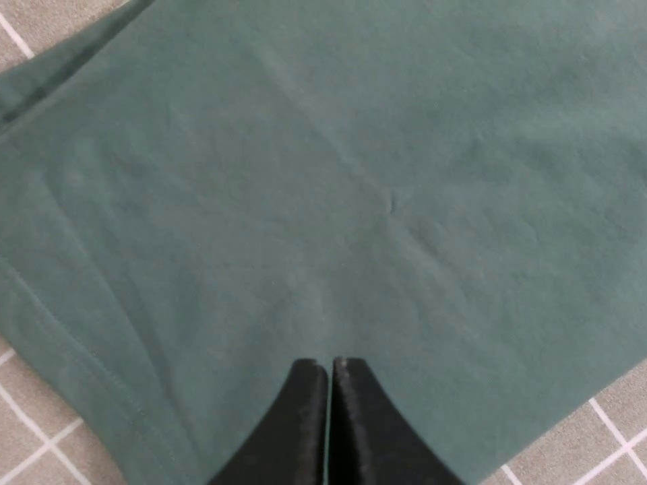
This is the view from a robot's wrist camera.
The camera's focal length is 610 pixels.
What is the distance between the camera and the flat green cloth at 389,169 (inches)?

9.7 in from the camera.

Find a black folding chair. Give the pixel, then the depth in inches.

The camera can't see the black folding chair from here.

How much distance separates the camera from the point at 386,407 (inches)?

3.7 in, roughly.

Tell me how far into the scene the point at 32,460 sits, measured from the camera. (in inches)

I'd estimate 9.9 in.

